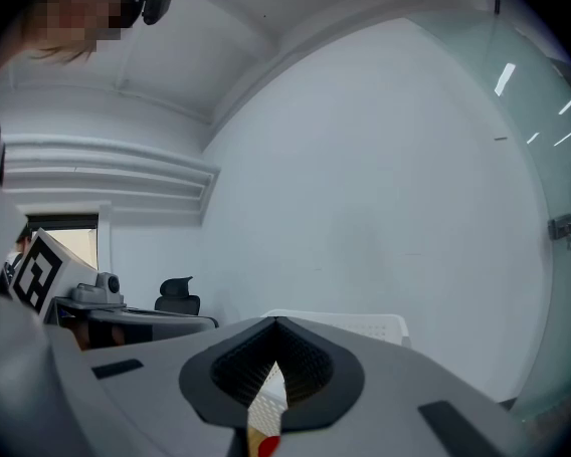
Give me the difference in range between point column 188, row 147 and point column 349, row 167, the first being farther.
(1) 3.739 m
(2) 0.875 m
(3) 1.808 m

2

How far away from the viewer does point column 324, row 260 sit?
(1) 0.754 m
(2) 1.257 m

1

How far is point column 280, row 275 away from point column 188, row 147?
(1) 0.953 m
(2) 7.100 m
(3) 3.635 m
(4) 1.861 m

4

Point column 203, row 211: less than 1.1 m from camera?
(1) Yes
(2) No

2

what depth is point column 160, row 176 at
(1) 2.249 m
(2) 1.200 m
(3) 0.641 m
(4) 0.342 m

2

